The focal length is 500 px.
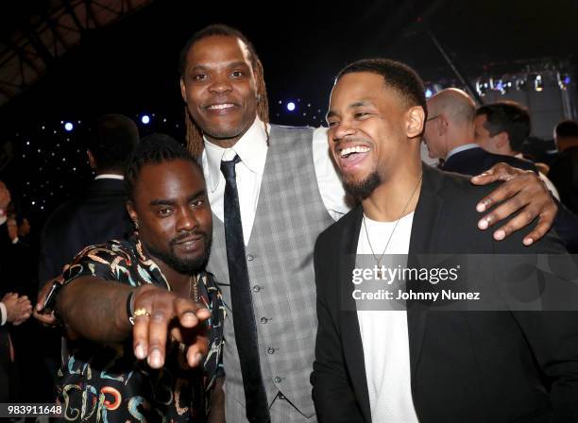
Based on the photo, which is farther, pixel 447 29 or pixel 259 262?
pixel 447 29

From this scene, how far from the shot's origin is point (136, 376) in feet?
5.41

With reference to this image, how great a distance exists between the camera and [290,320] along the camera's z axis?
6.14ft

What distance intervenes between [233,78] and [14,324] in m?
2.11

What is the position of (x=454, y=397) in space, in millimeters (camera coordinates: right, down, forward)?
(452, 509, 1376)

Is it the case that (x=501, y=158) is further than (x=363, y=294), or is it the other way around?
(x=501, y=158)

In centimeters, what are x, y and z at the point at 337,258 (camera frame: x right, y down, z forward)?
(16, 16, 169)

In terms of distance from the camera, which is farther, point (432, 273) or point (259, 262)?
point (259, 262)

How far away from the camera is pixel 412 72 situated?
5.85ft

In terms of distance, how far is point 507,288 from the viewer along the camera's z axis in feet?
4.49

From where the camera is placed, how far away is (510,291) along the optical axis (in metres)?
1.36

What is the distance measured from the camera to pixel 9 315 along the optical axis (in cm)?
291

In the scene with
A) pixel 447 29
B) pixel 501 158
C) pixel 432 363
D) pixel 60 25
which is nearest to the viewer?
pixel 432 363

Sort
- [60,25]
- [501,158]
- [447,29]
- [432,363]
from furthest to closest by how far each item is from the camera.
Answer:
[447,29] > [60,25] > [501,158] > [432,363]

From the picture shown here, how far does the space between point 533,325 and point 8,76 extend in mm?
9685

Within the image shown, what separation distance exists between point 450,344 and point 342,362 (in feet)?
1.31

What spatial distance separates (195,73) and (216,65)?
0.09 meters

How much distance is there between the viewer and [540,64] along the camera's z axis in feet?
38.9

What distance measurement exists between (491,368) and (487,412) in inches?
4.6

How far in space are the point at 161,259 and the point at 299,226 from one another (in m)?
0.52

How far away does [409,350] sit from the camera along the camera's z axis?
1.44m

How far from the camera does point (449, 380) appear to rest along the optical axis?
1.38 metres

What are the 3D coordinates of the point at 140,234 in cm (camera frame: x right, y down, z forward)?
(-55, 9, 188)
